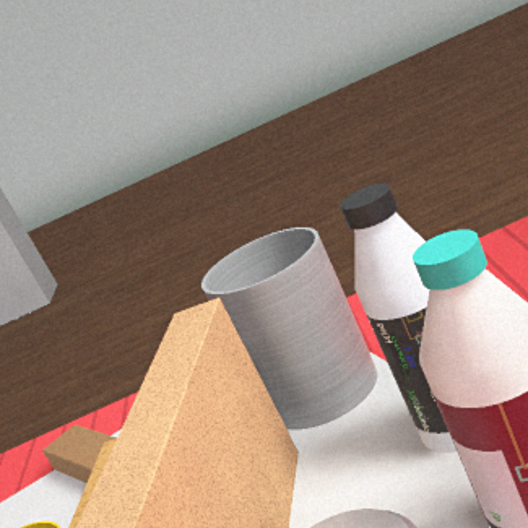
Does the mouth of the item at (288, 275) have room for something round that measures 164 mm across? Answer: nope
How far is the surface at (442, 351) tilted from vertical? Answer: 28°
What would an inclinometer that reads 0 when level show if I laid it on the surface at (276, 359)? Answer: 89°
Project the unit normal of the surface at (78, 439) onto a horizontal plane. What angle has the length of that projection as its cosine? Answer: 90°
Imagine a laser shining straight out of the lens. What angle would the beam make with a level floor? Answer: 19°
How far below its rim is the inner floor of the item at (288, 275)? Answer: 115 mm
